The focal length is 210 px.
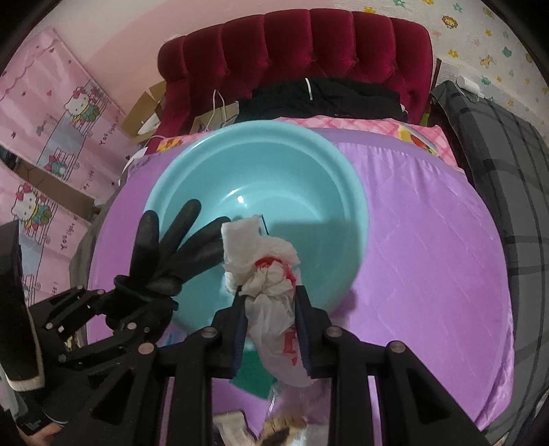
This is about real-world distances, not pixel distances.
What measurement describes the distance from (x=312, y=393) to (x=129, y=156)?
1.607 metres

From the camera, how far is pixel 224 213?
32.6cm

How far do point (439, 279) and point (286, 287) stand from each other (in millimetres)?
258

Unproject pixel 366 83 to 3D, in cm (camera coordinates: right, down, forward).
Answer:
(38.5, -62.5, 61.9)

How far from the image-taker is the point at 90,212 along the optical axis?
112.6cm

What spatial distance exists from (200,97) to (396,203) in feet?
3.131

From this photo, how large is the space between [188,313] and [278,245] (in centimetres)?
15.2

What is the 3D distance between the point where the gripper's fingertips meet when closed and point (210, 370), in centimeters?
7.1

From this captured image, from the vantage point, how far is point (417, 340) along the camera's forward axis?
208mm

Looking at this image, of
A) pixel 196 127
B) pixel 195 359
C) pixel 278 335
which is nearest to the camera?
pixel 195 359

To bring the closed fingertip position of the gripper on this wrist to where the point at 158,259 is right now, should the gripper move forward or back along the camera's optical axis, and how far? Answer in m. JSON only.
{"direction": "forward", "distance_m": 0.025}

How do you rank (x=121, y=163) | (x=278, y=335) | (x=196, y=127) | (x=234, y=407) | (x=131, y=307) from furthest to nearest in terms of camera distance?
(x=121, y=163)
(x=196, y=127)
(x=234, y=407)
(x=131, y=307)
(x=278, y=335)

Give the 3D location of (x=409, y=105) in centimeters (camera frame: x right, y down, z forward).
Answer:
(63.9, -61.0, 67.1)

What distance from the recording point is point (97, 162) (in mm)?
895

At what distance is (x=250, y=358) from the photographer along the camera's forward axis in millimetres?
247

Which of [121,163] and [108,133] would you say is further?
[121,163]

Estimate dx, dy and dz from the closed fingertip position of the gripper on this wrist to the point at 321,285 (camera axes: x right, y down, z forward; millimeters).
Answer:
(49, 11, 73)

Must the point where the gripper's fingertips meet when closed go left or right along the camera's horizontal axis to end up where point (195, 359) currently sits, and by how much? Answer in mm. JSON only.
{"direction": "left", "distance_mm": 27}

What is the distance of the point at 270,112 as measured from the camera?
706 mm

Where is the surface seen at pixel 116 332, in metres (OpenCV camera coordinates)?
(-0.104, 0.064, 0.103)

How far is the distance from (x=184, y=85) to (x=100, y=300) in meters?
1.020

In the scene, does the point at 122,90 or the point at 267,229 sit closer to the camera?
the point at 267,229

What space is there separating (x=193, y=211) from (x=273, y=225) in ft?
0.493

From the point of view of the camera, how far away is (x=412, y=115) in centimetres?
71.1

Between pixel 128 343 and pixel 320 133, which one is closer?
pixel 128 343

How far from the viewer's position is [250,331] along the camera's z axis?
103 millimetres

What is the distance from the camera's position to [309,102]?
69.6cm
